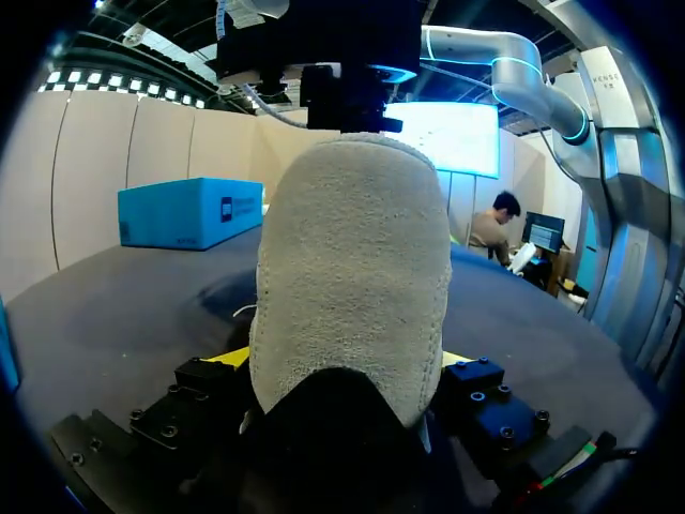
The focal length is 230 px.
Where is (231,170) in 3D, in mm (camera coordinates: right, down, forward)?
(-1274, -1074, 2283)

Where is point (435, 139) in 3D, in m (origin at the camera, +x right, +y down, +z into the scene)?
(0.803, -1.041, 1.599)

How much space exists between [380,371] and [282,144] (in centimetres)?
272.6

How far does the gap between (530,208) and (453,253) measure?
7.971 feet

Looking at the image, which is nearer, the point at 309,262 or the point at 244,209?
the point at 309,262

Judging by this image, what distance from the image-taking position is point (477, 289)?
293 millimetres

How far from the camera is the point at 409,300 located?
0.240ft

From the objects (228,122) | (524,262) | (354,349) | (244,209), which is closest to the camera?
(354,349)

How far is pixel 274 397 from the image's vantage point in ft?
0.231

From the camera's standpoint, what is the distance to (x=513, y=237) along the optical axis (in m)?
2.015

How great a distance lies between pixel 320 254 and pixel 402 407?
0.207 feet

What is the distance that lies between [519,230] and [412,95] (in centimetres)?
283.4

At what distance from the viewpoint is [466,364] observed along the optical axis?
0.269 ft

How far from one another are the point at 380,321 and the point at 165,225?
482 millimetres

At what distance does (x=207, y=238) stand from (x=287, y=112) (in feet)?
8.376

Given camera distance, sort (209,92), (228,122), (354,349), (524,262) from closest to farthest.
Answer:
(354,349) < (524,262) < (228,122) < (209,92)

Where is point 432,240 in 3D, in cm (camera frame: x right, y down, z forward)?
(3.3, -0.8, 7.6)

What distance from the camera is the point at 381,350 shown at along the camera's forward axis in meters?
0.071

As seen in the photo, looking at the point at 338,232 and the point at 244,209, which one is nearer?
the point at 338,232

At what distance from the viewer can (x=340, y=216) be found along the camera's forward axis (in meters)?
0.075

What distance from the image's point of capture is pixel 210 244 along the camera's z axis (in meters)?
0.400

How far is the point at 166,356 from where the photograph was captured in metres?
0.119

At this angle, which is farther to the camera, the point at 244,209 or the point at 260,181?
the point at 260,181
